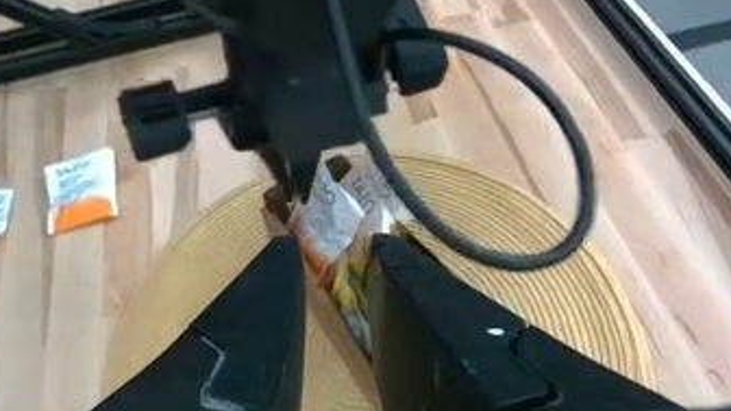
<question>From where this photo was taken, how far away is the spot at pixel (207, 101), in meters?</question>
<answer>I'd say 0.384 m.</answer>
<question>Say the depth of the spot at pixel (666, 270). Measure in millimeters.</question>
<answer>Close to 528 mm.</answer>
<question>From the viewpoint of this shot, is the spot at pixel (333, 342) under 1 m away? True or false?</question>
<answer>true</answer>
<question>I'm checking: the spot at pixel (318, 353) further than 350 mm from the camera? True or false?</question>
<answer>true</answer>
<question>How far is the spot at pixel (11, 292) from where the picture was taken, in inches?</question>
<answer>Roughly 22.0 in.</answer>
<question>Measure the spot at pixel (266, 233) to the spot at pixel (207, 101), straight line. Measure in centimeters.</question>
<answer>The distance is about 20.6 cm.</answer>
